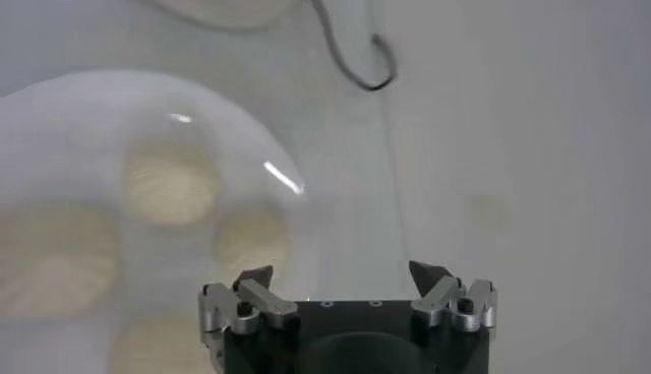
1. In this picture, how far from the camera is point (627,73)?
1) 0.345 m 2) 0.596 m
1
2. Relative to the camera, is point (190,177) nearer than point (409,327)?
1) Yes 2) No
2
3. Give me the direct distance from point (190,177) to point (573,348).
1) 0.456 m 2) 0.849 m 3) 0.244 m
1
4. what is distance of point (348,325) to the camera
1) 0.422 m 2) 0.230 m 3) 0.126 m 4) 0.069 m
3
